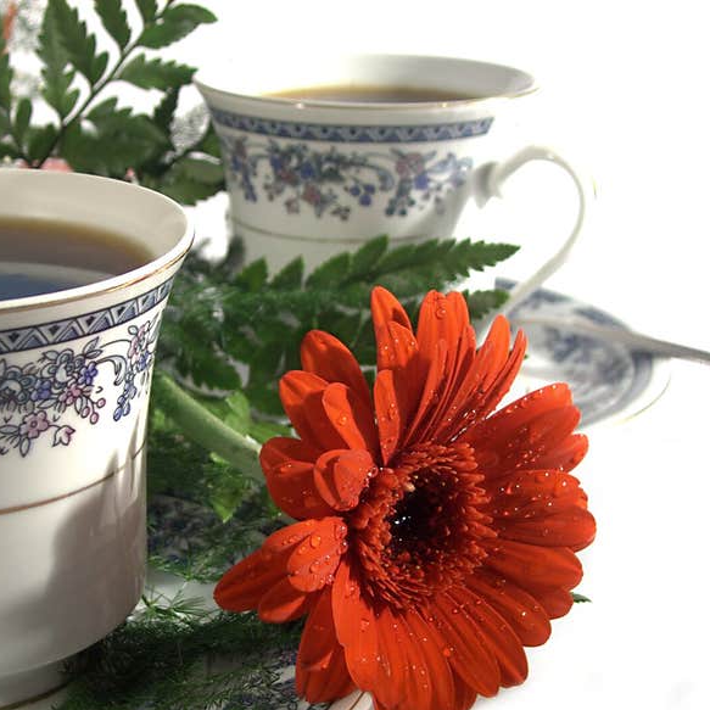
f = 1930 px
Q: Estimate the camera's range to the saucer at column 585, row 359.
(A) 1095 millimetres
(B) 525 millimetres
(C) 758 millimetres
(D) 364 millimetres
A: (B)
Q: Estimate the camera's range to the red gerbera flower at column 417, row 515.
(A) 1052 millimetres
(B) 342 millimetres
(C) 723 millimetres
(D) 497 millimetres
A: (B)
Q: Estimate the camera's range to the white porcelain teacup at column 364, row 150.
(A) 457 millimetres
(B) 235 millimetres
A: (A)
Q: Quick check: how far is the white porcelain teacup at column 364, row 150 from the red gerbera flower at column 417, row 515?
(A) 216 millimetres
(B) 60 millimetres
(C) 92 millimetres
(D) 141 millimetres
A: (D)
